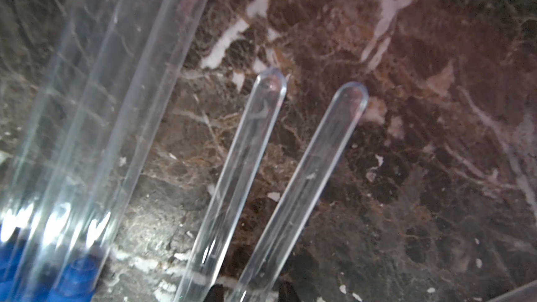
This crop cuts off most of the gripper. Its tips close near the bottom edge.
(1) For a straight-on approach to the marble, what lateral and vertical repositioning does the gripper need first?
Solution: 9 cm to the right; 2 cm up
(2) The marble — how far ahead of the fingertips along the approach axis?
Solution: 2 cm
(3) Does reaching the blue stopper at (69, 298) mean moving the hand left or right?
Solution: left
